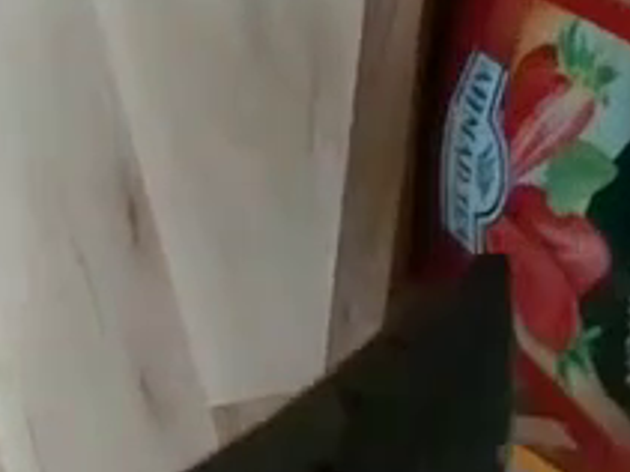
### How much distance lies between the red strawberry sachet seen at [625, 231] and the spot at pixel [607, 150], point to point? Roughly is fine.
Best guess: 1 centimeter.

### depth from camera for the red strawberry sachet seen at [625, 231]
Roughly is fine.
Maybe 13 centimeters.

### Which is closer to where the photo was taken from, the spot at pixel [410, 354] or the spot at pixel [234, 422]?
It's the spot at pixel [410, 354].

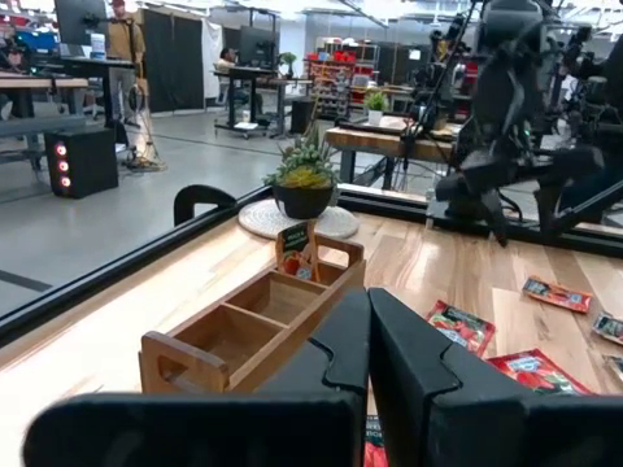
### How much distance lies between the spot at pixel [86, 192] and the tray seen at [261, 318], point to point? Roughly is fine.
Best guess: 356 centimeters.

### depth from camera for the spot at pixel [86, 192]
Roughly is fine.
Maybe 343 centimeters.

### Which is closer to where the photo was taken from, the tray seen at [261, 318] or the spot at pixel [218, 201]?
It's the tray seen at [261, 318].

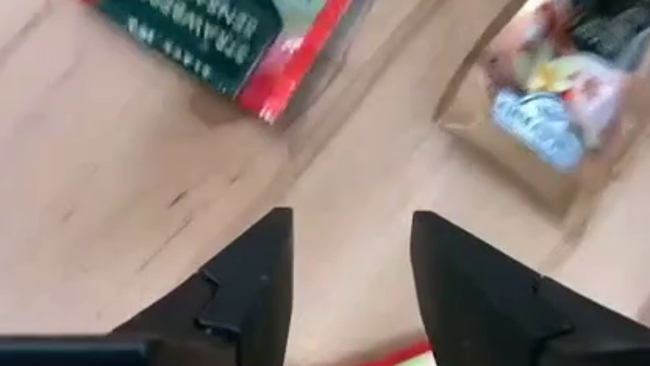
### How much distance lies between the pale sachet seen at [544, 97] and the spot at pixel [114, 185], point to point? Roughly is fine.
Best guess: 13 centimeters.

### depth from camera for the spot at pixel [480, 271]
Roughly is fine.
Maybe 8 centimeters.

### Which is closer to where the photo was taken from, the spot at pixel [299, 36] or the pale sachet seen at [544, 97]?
It's the spot at pixel [299, 36].

